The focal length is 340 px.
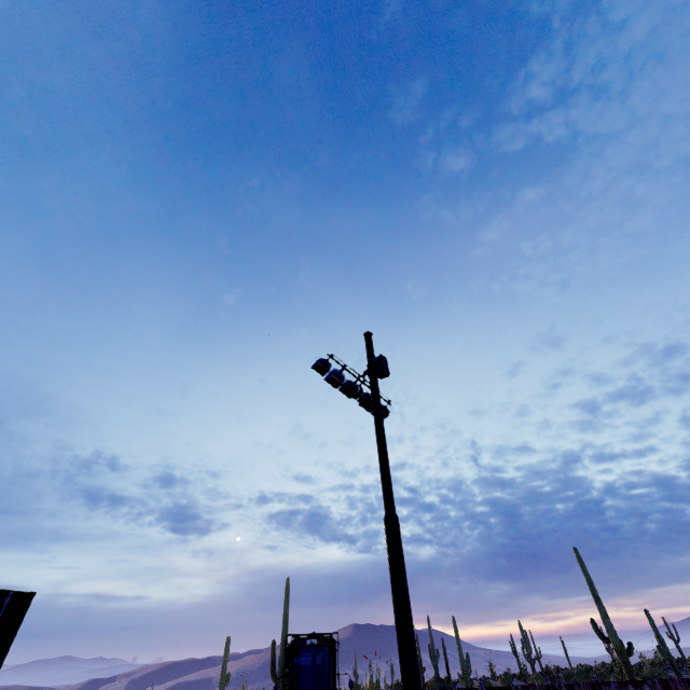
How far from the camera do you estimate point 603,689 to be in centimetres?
1617

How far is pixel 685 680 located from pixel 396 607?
19975 mm

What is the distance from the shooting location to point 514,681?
226 ft

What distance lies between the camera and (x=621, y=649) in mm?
24344

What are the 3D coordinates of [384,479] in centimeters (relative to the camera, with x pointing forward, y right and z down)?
(811, 92, 316)

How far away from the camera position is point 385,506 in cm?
773

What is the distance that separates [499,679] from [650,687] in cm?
6058

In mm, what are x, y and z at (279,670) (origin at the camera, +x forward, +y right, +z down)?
(26984, -5102, 25424)

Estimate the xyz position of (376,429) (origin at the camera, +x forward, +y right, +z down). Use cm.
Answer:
(902, 83, 221)

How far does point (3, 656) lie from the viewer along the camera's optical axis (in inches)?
327

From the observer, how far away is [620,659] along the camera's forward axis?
24.1 m

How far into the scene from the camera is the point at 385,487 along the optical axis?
7977mm

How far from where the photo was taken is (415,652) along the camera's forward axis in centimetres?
603

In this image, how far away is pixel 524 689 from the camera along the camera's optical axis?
1692 centimetres
